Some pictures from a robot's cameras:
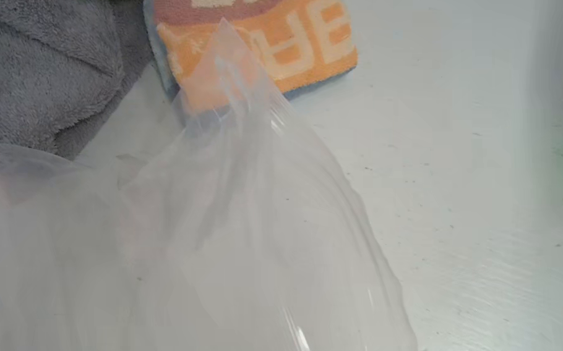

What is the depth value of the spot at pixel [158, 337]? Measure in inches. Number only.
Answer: 9.5
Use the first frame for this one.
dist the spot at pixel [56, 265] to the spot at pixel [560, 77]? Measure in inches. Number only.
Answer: 14.8
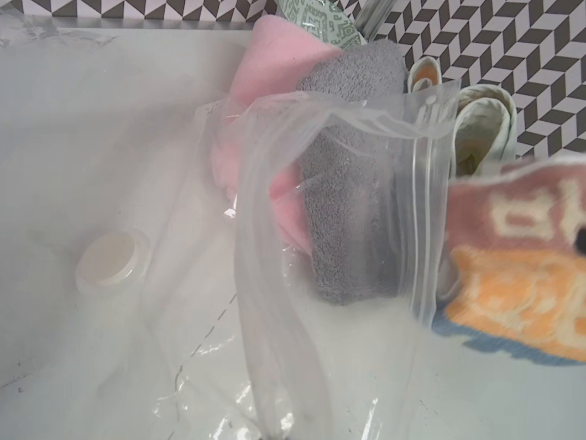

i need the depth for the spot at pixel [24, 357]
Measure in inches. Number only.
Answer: 8.2
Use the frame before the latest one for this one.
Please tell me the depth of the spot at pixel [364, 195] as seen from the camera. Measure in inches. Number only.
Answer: 11.4
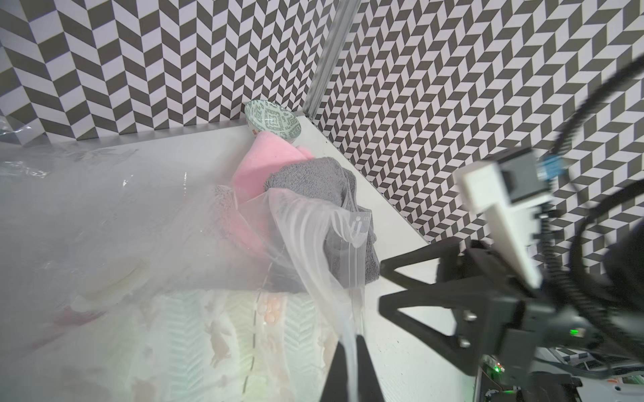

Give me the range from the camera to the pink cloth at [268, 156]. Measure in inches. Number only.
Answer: 15.4
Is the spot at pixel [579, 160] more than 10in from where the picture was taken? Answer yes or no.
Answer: yes
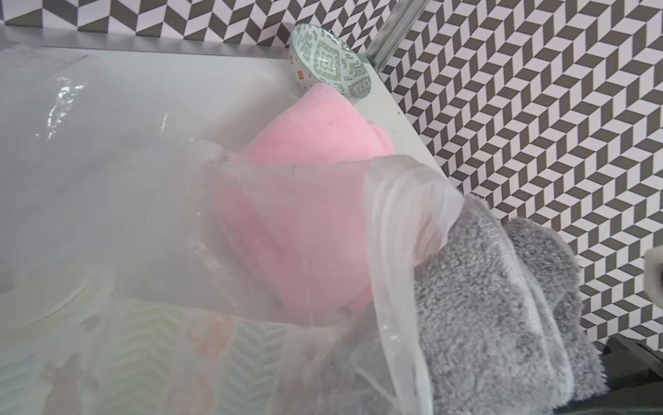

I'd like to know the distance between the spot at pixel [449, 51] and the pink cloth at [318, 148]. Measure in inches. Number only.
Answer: 16.1
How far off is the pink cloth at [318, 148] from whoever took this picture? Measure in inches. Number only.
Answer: 15.6
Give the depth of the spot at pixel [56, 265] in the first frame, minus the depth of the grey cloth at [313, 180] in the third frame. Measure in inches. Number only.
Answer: -3.6
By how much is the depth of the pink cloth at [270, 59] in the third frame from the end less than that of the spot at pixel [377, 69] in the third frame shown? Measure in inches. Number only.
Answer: 9.0
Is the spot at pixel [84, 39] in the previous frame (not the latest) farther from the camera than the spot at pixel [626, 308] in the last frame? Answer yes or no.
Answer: no
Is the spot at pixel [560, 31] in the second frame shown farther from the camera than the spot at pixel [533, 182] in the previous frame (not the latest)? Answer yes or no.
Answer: yes
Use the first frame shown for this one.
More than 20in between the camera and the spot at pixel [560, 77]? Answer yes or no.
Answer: no
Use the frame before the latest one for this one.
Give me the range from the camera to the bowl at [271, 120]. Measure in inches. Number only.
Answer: 21.3
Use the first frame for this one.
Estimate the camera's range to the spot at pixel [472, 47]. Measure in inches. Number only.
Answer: 13.5
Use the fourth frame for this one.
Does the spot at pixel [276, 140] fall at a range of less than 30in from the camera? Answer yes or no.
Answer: yes
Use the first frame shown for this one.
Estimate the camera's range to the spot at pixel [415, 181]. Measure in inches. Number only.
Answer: 11.6
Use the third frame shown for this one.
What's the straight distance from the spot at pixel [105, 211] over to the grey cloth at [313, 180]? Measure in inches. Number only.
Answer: 11.4
